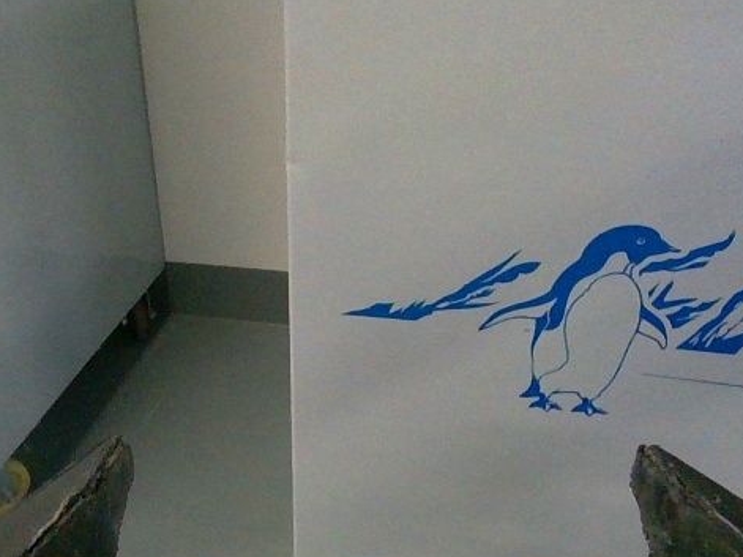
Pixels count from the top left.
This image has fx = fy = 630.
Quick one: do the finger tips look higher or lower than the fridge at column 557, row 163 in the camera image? Lower.
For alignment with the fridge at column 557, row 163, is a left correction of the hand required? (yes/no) no
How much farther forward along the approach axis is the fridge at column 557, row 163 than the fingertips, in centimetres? Roughly 24.9 cm.
